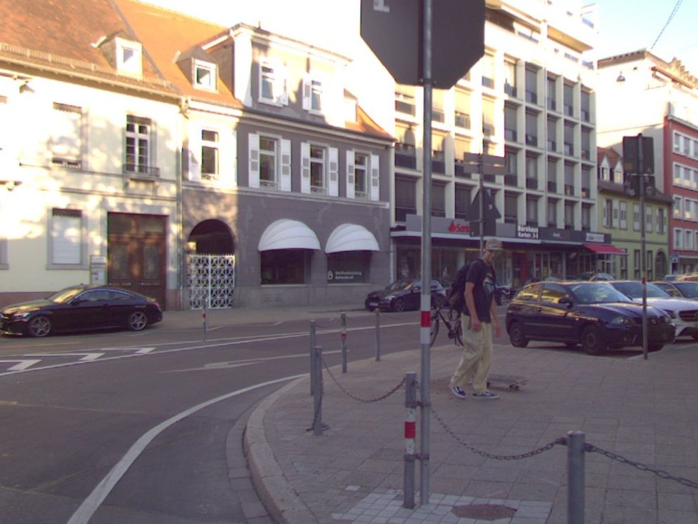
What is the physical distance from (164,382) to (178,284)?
17.2 m

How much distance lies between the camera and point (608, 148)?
67309 millimetres

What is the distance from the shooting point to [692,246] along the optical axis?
220 feet

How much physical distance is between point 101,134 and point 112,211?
276 cm

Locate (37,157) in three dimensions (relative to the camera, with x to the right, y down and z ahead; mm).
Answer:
(-10530, -3432, 24136)

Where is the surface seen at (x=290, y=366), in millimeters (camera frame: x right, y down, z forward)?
(-1086, 1897, 13112)

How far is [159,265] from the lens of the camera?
27.6 metres

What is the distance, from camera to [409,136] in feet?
126

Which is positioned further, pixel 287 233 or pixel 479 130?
pixel 479 130

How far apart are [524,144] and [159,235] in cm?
2726

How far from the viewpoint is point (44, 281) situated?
24242 millimetres

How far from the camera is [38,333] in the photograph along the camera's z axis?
1954 cm

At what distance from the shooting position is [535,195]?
154ft

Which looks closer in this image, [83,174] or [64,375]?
[64,375]

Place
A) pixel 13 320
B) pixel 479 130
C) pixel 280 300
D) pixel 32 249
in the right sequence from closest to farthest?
pixel 13 320, pixel 32 249, pixel 280 300, pixel 479 130

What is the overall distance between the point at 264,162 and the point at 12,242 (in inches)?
509

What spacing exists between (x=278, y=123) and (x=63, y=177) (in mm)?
9743

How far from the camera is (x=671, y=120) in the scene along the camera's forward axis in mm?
63435

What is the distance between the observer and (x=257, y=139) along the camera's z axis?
3055 cm

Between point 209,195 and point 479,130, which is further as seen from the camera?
point 479,130

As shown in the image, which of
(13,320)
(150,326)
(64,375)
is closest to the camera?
(64,375)

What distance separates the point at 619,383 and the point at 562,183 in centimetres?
4359

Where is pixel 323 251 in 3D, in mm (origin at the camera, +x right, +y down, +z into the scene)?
(-1211, -510, 33159)
